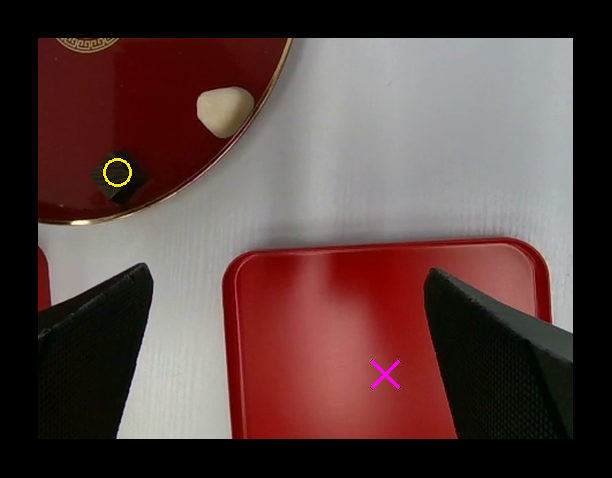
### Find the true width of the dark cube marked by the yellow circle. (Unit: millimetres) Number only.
27

